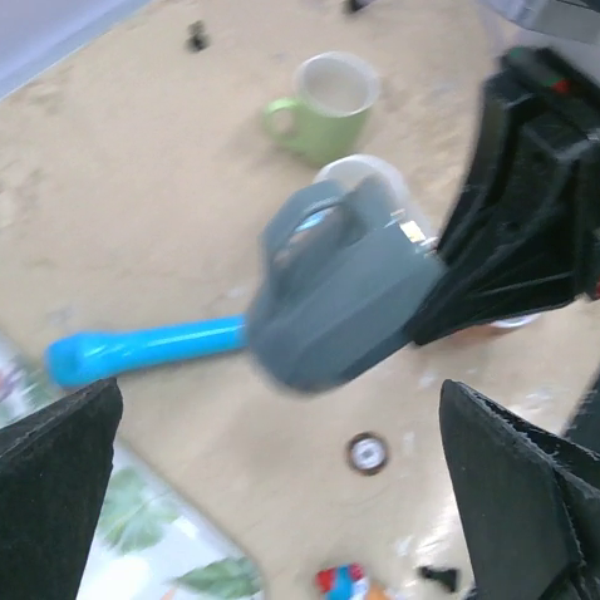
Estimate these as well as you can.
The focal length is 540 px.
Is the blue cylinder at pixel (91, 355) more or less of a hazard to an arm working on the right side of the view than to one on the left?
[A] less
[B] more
A
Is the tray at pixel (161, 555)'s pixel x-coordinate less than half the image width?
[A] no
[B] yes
B
